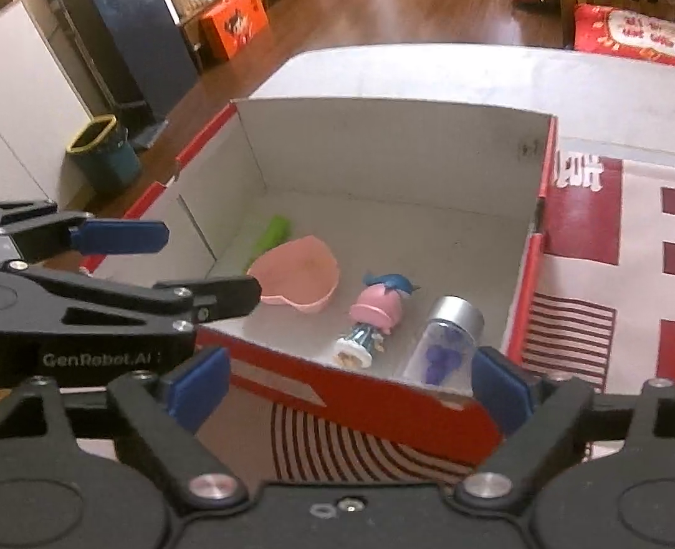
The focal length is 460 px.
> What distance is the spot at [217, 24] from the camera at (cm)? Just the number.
229.2
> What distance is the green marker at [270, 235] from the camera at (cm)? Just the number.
41.5
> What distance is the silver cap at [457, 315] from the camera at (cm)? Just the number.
28.4
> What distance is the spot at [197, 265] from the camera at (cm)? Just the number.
40.0
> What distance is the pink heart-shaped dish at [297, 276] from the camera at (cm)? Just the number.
37.6
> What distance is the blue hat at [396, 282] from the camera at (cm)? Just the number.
32.5
